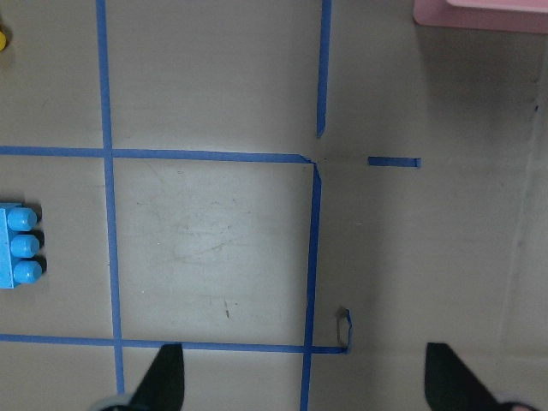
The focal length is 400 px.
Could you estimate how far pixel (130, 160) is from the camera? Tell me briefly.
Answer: I'd estimate 456 mm.
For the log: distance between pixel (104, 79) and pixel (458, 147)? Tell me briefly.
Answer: About 403 mm apart.
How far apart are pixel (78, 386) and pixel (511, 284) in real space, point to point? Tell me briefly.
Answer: approx 563 mm
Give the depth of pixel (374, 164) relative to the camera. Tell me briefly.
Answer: I'd estimate 454 mm.
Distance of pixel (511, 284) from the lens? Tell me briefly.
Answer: 481 mm or so.
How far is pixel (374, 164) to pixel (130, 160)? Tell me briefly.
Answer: That's roughly 280 mm.
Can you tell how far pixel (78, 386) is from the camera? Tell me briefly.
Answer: 517 mm from the camera.
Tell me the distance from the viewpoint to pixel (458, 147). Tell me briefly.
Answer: Roughly 448 mm from the viewpoint.
